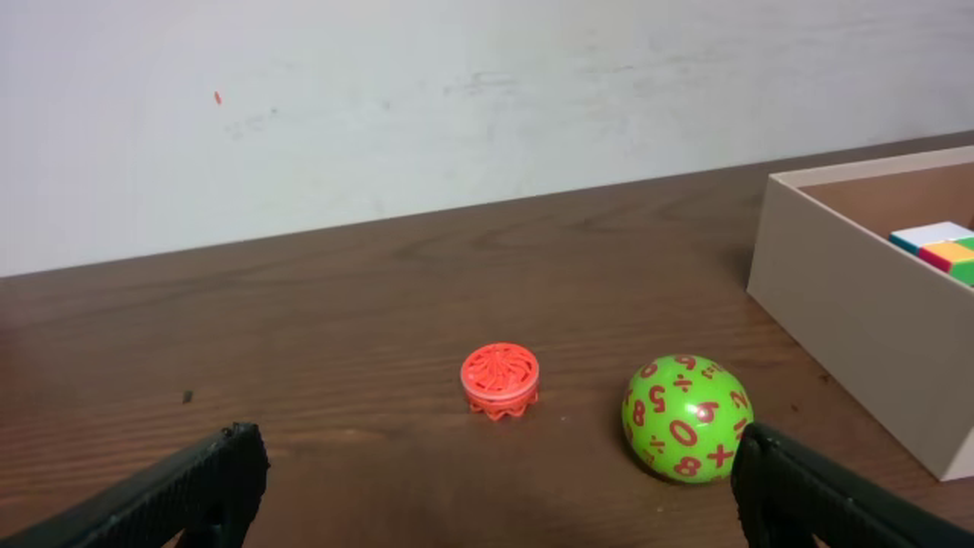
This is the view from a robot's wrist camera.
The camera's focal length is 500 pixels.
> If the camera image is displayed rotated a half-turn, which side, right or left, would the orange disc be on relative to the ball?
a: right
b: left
a
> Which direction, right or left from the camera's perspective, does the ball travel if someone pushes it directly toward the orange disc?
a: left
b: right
a
